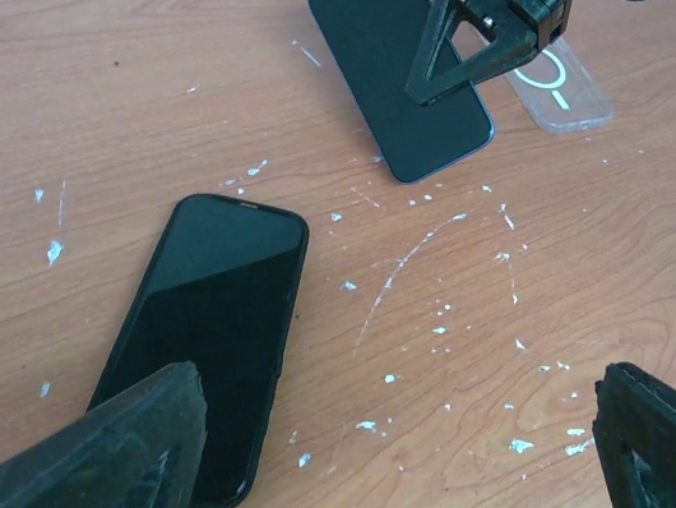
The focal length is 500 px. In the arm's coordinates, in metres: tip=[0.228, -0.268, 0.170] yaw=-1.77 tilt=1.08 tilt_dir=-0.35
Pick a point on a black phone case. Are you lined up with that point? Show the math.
Black phone case: pixel (129, 322)
Where the gripper would land if lowered vertically: (306, 496)
Offset right in the image ≈ -0.092 m
Offset up in the image ≈ 0.068 m
Image right, in the arm's axes = (cos(yaw), sin(yaw)) = (cos(-1.77), sin(-1.77)) = (-0.198, -0.980)
Image up, in the arm's axes = (-sin(yaw), cos(yaw)) = (0.980, -0.198)
Move = offset right × image right + offset up × image up = -0.092 × (-0.198, -0.980) + 0.068 × (0.980, -0.198) = (0.085, 0.077) m
Goal = tip + move = (0.228, -0.268) + (0.085, 0.077) = (0.313, -0.191) m
Distance to move = √(0.085² + 0.077²) = 0.115 m
Lined up (within 0.02 m)? 0.115 ≥ 0.02, so no
